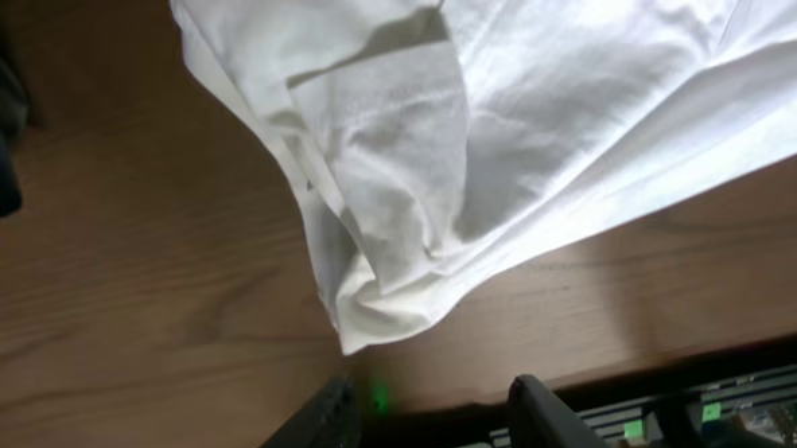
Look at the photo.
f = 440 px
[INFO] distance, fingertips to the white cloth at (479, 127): 13 cm
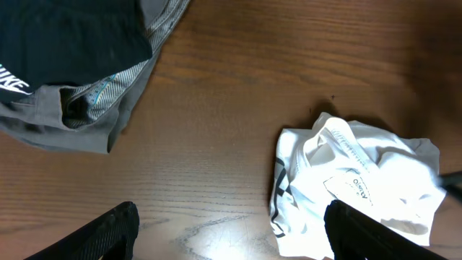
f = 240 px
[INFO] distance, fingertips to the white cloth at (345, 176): 24 cm
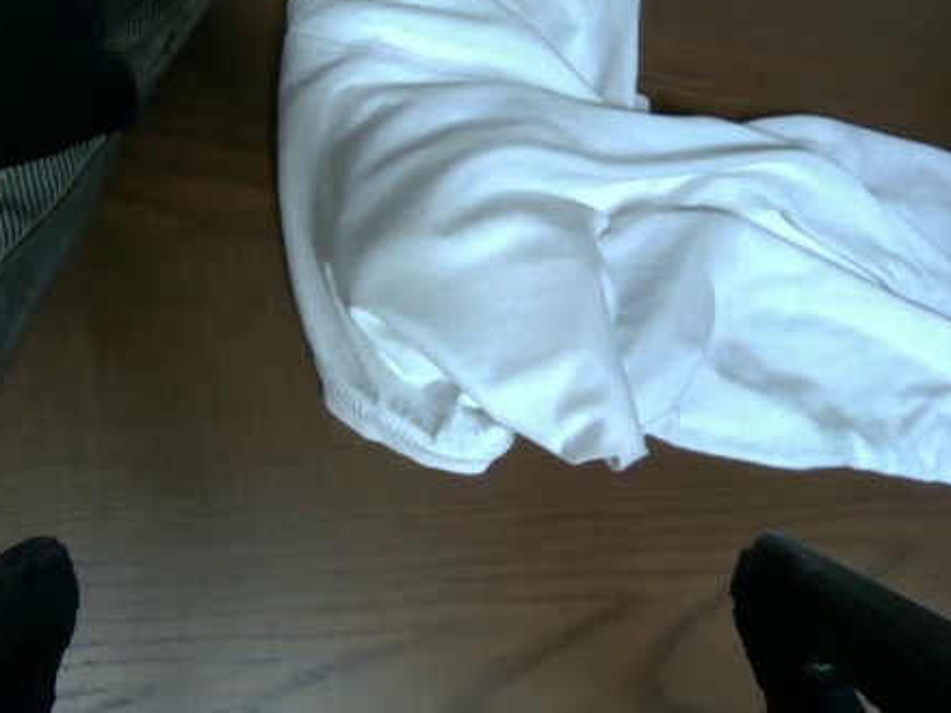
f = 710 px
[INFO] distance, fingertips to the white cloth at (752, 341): 33 cm
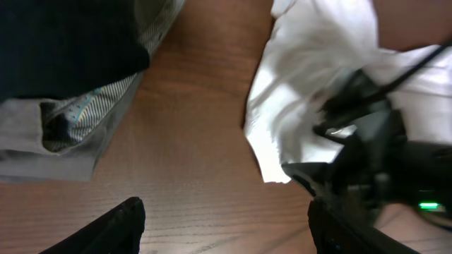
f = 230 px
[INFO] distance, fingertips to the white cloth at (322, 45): 32 cm
